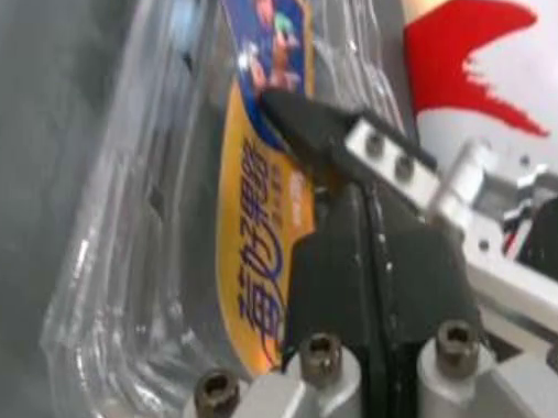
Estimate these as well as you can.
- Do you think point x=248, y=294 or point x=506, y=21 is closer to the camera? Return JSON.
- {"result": "point x=248, y=294"}
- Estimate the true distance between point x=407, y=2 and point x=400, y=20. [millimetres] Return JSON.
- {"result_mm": 65}
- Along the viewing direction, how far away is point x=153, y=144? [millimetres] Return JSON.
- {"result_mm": 156}
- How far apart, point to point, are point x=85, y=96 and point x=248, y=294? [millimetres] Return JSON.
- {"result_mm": 63}
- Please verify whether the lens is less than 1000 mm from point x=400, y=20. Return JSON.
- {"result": true}
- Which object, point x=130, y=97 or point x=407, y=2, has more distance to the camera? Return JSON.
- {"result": "point x=407, y=2"}
